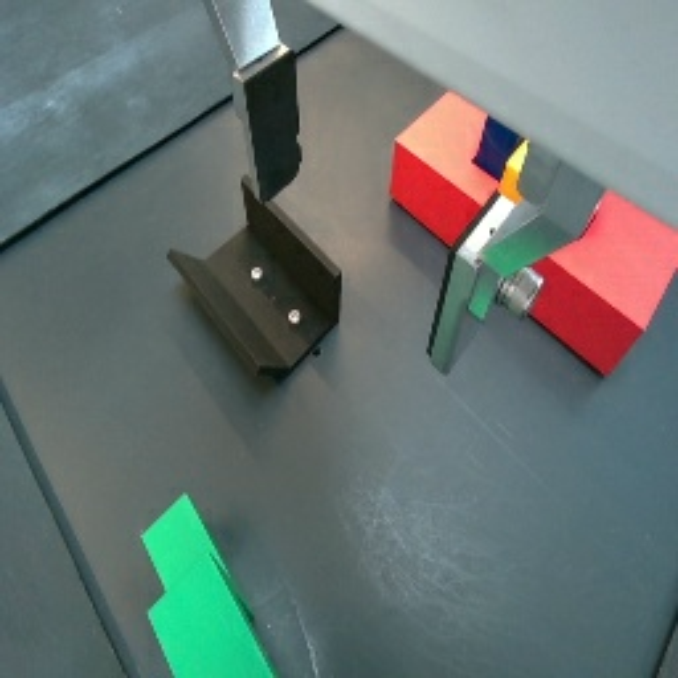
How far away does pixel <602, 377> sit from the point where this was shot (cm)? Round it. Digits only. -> 34
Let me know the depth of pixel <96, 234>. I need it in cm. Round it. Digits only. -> 41
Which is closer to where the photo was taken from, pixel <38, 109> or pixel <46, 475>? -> pixel <46, 475>
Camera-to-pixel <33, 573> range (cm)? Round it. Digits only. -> 25
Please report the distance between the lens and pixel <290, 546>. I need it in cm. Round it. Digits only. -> 28
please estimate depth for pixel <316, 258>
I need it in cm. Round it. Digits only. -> 33
